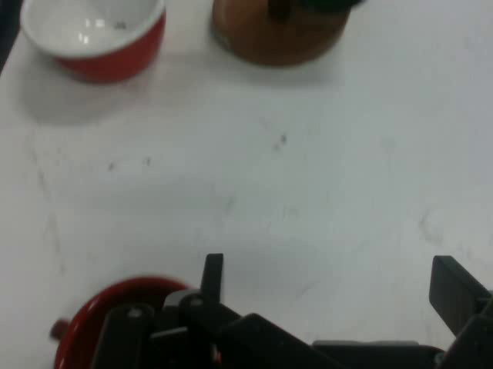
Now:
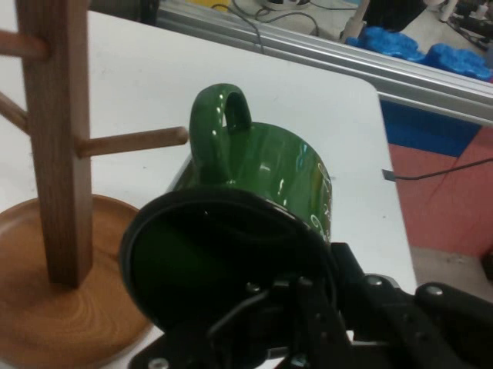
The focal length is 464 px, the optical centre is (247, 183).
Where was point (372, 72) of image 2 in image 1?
out of view
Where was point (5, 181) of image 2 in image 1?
out of view
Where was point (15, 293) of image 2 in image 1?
[251, 29]
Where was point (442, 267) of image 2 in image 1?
out of view
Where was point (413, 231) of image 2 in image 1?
out of view
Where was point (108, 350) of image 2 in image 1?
[319, 48]
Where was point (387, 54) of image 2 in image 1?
out of view
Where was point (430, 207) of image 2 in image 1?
out of view
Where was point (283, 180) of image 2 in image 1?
out of view
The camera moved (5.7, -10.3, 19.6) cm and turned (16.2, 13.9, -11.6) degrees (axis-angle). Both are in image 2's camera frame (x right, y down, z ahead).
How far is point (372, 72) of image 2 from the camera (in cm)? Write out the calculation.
Same point in image 1: out of view, so can't triangulate
Depth by eye ≈ 86.0 cm
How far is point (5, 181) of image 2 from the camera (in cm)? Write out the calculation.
Same point in image 1: out of view, so can't triangulate
Depth by eye ≈ 41.0 cm
